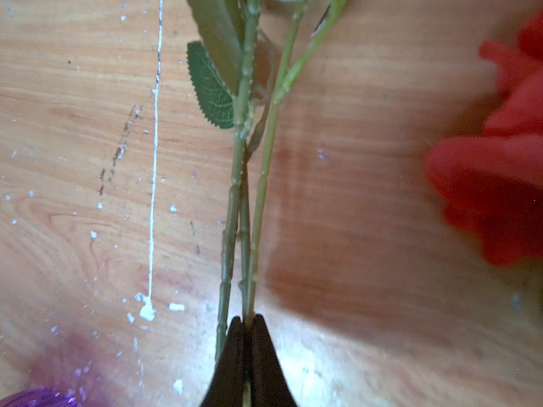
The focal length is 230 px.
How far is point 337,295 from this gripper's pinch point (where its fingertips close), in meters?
0.044

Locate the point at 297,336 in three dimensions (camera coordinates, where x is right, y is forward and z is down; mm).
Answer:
(12, 113, 60)

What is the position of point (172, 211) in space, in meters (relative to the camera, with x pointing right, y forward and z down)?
(-0.056, 0.124, 0.004)

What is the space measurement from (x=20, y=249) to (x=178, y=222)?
140mm

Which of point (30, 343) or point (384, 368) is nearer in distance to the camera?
point (384, 368)

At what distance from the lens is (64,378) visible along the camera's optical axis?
149 millimetres

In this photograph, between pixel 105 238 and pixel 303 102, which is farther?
pixel 105 238

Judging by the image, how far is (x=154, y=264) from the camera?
128mm

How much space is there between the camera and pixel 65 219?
141mm

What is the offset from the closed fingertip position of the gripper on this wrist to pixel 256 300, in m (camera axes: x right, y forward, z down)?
(0.003, 0.021, -0.002)

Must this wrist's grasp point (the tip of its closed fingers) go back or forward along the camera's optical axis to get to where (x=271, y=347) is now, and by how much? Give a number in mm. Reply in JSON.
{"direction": "back", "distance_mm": 19}

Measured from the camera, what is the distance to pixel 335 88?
0.103 metres

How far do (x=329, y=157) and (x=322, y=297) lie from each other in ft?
0.199

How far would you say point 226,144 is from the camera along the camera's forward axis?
115 mm

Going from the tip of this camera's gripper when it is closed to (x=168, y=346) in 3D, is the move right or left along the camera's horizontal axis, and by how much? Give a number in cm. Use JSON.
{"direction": "left", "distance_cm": 4.9}

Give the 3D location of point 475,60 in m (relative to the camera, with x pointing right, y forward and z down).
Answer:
(0.077, 0.094, -0.051)

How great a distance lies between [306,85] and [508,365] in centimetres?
13.0

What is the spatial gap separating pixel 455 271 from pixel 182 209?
0.126m

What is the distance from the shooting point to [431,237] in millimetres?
100

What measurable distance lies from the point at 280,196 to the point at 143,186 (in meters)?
0.081

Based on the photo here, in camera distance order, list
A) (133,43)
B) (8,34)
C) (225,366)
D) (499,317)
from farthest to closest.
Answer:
1. (8,34)
2. (133,43)
3. (499,317)
4. (225,366)

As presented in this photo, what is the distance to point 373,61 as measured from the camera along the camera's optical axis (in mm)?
100

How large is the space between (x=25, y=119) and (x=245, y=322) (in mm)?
201

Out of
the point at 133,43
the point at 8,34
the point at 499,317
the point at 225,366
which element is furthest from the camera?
the point at 8,34

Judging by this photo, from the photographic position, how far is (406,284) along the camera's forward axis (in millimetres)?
103

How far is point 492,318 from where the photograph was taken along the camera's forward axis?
98 millimetres

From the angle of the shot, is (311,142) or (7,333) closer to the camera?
(311,142)
